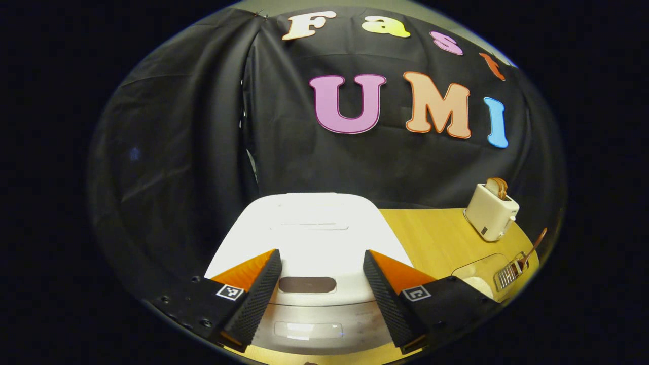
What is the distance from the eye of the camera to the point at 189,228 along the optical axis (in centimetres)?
39.6

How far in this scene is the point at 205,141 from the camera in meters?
0.456

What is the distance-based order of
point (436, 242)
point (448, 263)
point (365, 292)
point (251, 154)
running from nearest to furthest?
point (365, 292) → point (448, 263) → point (436, 242) → point (251, 154)

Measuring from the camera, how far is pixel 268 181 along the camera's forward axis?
69.9cm

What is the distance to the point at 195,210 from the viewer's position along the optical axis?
1.425 feet

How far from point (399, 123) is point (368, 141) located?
14.3cm

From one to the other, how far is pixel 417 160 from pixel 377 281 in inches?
23.04

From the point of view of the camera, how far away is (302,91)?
1.840 feet

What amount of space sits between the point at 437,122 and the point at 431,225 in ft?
1.402

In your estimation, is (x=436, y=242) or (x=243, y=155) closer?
(x=436, y=242)

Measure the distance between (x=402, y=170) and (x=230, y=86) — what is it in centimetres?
80.2

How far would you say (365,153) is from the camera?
1.926 feet

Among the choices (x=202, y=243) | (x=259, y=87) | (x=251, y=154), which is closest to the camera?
(x=202, y=243)

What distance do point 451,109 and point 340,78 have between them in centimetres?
46.2

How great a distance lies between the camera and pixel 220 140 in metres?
0.518

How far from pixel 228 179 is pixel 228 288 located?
62.2 cm

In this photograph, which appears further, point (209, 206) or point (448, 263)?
point (209, 206)

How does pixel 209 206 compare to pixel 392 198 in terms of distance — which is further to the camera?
pixel 392 198

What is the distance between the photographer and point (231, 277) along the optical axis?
8.5 centimetres

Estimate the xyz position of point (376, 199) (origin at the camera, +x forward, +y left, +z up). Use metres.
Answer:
(0.649, -0.220, -0.074)

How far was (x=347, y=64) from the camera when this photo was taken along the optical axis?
46.9 centimetres

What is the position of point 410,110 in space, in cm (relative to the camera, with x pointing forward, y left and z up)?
(47.9, -32.2, 30.9)

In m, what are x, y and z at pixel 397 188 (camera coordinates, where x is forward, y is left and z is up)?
(0.611, -0.301, -0.021)
